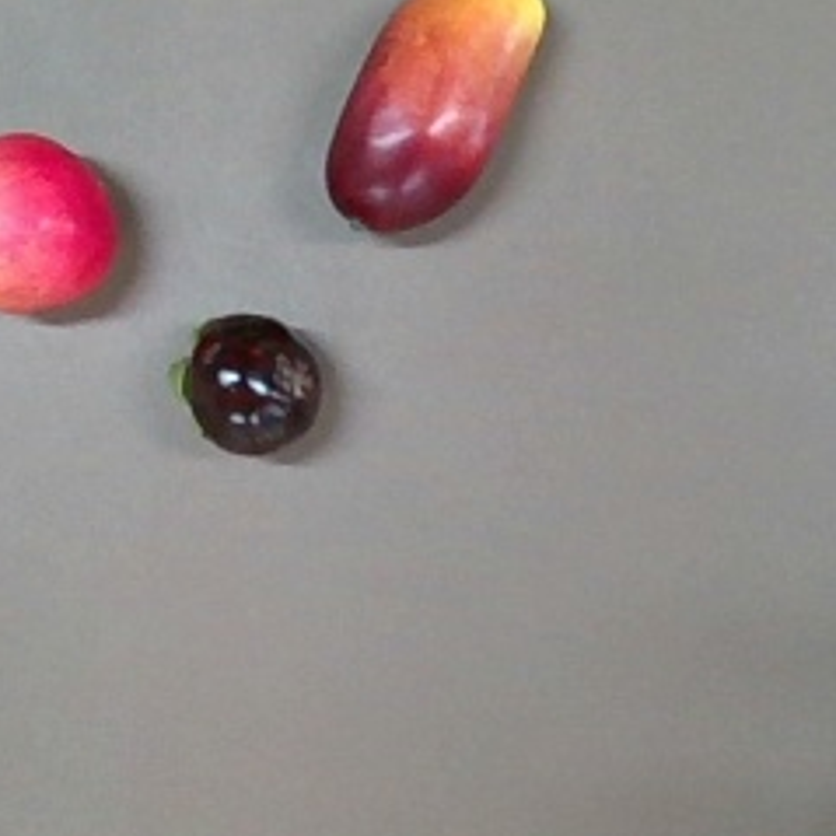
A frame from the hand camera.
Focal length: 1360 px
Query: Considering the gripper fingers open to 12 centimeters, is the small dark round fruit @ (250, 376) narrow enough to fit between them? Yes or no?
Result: Yes
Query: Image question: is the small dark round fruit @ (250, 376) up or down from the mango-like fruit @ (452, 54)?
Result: down
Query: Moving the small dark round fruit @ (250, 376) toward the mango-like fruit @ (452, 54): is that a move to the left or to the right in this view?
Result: right
